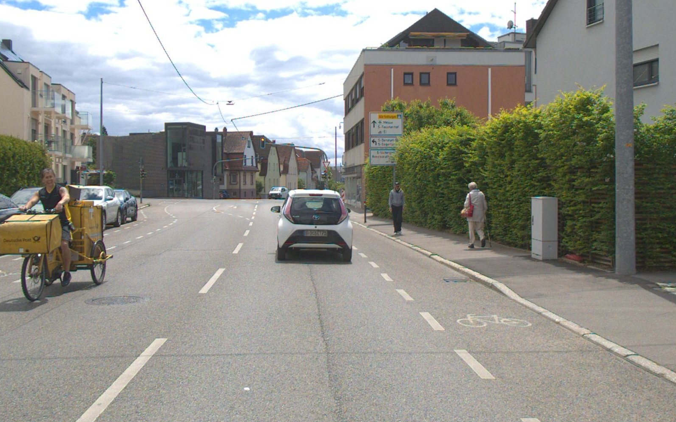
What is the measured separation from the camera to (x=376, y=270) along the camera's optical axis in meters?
13.2

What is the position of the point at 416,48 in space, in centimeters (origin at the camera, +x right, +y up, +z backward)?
(540, 1065, -4688)

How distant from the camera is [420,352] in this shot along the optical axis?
6572 mm

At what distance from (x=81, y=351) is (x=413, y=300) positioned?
4.69m

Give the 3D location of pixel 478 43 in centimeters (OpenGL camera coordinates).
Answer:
(1013, 1160, -4944)

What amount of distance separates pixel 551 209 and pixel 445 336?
7.05 m

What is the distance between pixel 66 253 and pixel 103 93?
36.4 meters

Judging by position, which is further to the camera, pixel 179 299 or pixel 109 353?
pixel 179 299

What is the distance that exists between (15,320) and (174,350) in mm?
2654

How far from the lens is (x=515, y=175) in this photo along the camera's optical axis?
1603cm

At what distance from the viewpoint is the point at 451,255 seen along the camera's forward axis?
608 inches

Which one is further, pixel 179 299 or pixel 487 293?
pixel 487 293

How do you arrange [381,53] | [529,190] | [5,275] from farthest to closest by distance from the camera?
[381,53], [529,190], [5,275]

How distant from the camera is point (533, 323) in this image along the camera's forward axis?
8.19 meters

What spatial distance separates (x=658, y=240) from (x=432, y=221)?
12448 millimetres

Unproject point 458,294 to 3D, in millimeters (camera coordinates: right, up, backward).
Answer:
(1798, -1184, -10303)

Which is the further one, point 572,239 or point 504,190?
point 504,190

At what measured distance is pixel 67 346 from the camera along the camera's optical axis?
22.1ft

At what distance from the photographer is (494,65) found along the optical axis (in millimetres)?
47360

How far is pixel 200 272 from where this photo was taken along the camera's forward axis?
490 inches

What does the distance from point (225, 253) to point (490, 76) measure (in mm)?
35300

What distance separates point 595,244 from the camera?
12598mm

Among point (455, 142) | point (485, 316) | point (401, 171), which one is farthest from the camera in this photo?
point (401, 171)
